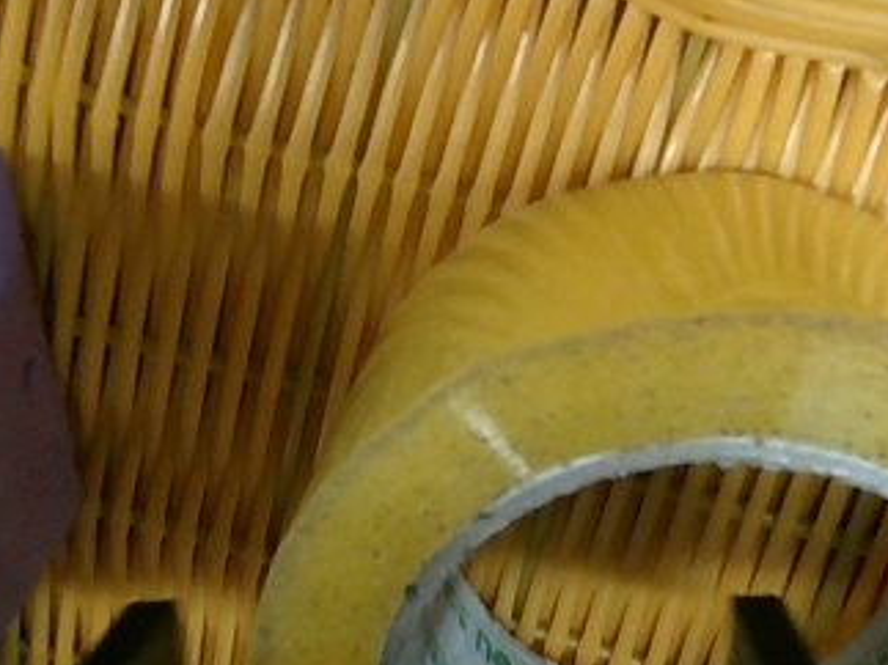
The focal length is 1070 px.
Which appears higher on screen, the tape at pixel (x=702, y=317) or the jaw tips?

the tape at pixel (x=702, y=317)

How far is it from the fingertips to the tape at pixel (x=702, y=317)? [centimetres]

8.1 cm

